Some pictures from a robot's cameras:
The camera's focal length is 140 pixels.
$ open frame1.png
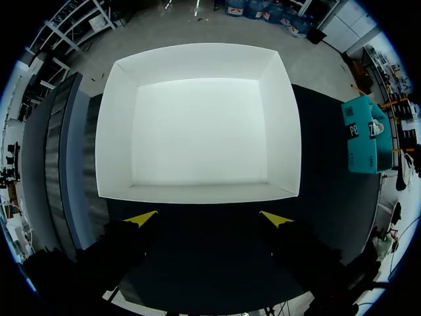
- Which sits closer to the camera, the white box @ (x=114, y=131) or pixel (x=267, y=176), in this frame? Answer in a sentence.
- In this photo, of the white box @ (x=114, y=131) and pixel (x=267, y=176), the one closer to the camera is the white box @ (x=114, y=131).
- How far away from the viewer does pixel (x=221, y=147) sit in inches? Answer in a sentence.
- Looking through the camera, pixel (x=221, y=147) is about 13.6 inches away.
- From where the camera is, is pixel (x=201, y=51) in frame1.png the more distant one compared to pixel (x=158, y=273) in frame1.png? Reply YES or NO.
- NO
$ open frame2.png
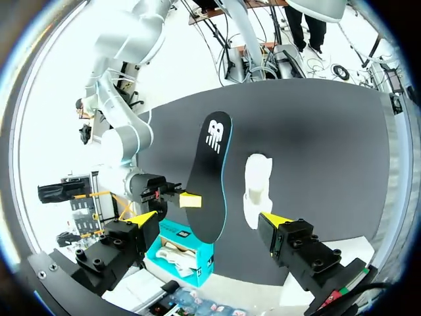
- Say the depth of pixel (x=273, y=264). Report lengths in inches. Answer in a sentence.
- The picture puts pixel (x=273, y=264) at a depth of 18.3 inches.
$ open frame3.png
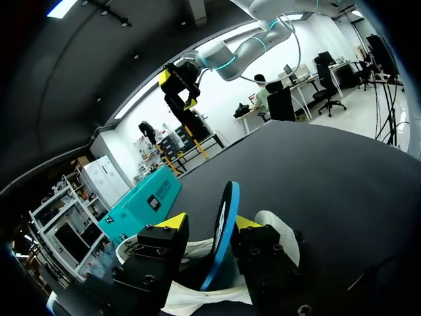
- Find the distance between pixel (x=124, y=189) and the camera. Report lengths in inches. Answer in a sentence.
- Along the camera's viewing axis, pixel (x=124, y=189) is 111.1 inches out.
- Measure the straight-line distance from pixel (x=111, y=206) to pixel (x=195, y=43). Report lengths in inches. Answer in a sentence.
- The segment joining pixel (x=111, y=206) and pixel (x=195, y=43) has a length of 154.3 inches.
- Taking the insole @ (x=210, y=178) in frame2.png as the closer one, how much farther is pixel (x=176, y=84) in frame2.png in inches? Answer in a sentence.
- The range offset of pixel (x=176, y=84) in frame2.png beyond the insole @ (x=210, y=178) in frame2.png is 58.3 inches.
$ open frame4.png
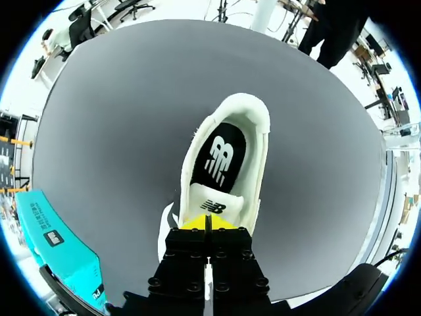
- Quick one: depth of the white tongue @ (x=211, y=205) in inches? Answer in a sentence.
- The white tongue @ (x=211, y=205) lies at roughly 4.7 inches from the camera.
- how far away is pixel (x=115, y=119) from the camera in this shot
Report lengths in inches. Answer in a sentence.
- Measured from the camera, pixel (x=115, y=119) is 8.7 inches away.
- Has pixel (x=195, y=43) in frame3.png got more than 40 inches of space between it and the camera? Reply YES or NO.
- YES
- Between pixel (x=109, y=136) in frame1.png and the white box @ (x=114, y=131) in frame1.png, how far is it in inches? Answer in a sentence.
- The actual distance between the white box @ (x=114, y=131) in frame1.png and pixel (x=109, y=136) in frame1.png is close to 0.9 inches.
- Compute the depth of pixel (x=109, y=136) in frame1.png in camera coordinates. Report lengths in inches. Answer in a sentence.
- The distance between the camera and pixel (x=109, y=136) in frame1.png comes out to 9.5 inches.
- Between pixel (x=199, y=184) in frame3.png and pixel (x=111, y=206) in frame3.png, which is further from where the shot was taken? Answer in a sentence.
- Between pixel (x=111, y=206) in frame3.png and pixel (x=199, y=184) in frame3.png, the one lying at greater depth is pixel (x=111, y=206) in frame3.png.
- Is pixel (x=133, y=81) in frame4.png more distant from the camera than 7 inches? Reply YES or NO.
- YES
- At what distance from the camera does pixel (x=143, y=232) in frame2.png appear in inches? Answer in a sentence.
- Pixel (x=143, y=232) in frame2.png sits 3.1 inches from the camera.
